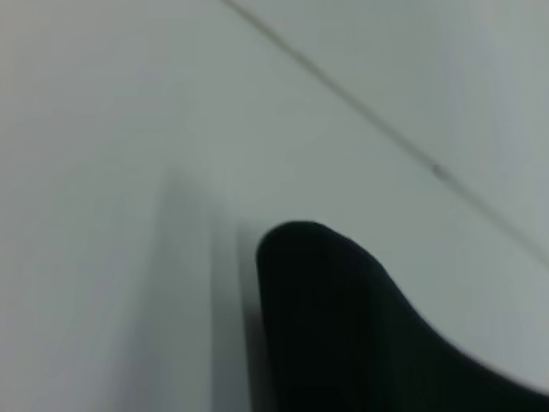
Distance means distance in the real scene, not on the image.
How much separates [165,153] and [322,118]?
4.24 inches

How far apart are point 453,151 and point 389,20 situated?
71mm

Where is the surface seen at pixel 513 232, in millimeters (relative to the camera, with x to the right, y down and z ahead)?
(123, 14, 486)

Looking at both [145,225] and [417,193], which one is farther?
[417,193]

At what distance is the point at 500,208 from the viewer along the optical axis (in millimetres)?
482

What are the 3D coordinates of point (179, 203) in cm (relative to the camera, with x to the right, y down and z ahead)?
(-2.6, -0.1, 25.4)

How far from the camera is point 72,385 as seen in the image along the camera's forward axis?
194 mm

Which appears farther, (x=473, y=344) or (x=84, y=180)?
(x=473, y=344)

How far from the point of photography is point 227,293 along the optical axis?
0.835 feet

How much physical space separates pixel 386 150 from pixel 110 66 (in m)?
0.166

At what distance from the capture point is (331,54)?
1.261 feet

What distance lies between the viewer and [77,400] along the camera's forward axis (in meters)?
0.194

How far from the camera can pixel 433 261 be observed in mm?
384

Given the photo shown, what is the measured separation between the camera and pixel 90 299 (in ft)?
0.687

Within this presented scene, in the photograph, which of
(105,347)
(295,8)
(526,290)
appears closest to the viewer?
(105,347)

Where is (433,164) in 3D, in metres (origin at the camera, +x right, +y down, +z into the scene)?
(0.073, -0.019, 0.432)

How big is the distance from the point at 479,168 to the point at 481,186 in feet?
0.042

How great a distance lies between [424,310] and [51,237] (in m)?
0.187

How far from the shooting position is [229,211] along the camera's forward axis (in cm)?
27.3

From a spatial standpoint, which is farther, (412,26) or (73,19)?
(412,26)

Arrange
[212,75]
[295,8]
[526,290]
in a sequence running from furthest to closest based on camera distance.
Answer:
[526,290]
[295,8]
[212,75]

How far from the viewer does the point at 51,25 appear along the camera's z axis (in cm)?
24.1

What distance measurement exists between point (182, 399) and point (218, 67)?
12.4 cm
